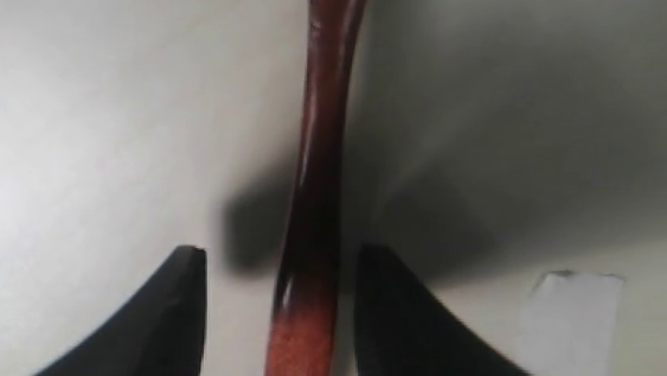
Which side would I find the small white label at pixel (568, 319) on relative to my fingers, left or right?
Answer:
right
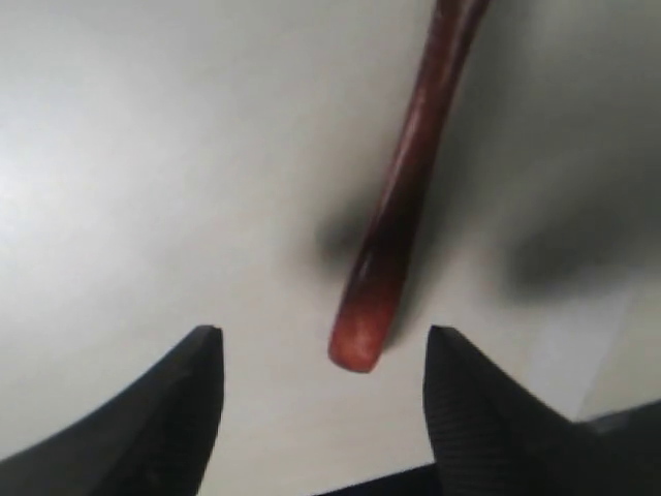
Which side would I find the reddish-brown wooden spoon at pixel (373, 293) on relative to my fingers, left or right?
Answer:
right
